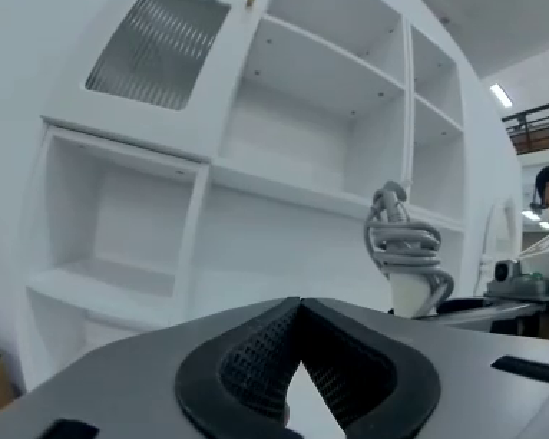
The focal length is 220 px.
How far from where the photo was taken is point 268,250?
60.4 centimetres

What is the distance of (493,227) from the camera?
96.0 centimetres

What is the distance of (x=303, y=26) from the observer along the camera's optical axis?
57.6 cm

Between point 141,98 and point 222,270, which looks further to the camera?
point 222,270

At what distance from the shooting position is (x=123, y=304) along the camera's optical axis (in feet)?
1.006

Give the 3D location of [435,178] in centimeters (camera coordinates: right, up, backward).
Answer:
(53.8, 12.8, -60.6)

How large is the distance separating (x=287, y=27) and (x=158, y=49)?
0.826 feet

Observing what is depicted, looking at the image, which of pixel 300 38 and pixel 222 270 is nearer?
pixel 300 38

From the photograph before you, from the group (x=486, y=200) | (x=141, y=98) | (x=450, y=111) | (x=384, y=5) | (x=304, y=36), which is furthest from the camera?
(x=486, y=200)

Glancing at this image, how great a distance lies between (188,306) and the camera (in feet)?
1.791

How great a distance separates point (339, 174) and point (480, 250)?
110.3 centimetres

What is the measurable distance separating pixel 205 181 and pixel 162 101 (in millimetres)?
141

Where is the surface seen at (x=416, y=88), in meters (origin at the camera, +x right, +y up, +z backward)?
(0.588, 0.540, -0.691)

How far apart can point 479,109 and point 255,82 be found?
1.503 m

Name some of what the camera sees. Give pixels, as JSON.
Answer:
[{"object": "dryer", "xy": [406, 257]}]

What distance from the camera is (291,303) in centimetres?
10.6

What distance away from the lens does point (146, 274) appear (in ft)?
1.683

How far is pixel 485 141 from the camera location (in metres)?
0.970
